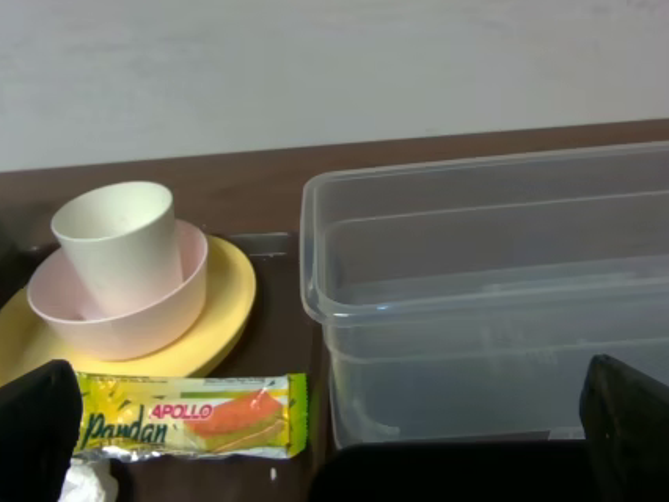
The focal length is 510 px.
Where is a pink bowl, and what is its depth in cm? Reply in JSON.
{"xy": [124, 336], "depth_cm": 31.4}
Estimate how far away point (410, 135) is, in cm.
61.0
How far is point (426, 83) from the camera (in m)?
0.578
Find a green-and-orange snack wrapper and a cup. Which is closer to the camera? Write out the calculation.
Green-and-orange snack wrapper: pixel (148, 416), depth ≈ 26.9 cm
Cup: pixel (142, 258), depth ≈ 30.9 cm
Depths: 26.9 < 30.9
Closer: green-and-orange snack wrapper
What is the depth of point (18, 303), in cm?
36.6
